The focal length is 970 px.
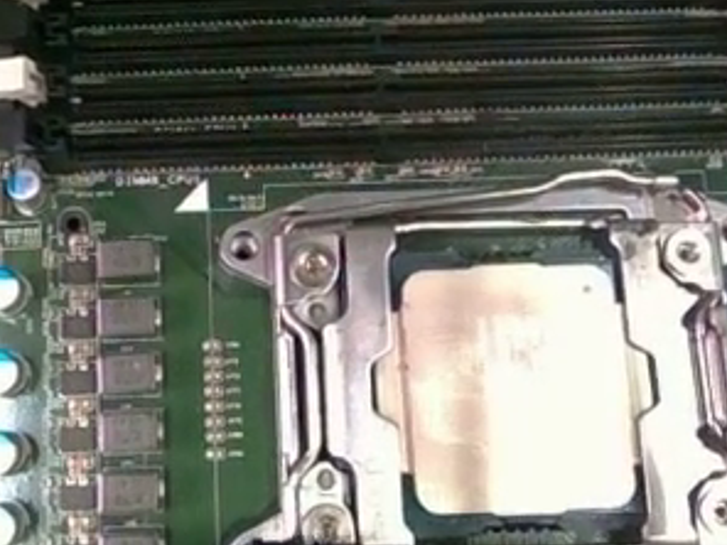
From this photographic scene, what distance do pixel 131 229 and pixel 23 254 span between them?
0.02 metres

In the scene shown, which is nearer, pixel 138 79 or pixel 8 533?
pixel 8 533

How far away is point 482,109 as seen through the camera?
19.5 centimetres

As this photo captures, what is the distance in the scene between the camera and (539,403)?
17.9cm

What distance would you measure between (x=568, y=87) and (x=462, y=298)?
0.164ft

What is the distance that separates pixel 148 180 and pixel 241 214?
0.064 feet

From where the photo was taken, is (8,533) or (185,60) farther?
(185,60)

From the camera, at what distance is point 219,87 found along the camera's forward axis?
0.620 feet

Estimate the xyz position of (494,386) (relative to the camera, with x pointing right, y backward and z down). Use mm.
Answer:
(23, -179, 20)

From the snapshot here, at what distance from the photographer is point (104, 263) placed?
17.8 cm

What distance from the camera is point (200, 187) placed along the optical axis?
18.8 centimetres

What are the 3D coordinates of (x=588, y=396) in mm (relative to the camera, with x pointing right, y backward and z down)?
(40, -181, 22)

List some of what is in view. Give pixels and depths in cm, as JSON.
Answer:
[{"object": "cpu", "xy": [512, 398], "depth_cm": 17.9}]

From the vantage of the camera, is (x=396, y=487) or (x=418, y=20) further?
(x=418, y=20)

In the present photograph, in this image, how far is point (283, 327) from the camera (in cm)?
18.1

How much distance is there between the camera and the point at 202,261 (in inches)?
7.28

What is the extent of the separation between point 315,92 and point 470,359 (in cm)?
6.0

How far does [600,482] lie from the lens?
17.9cm
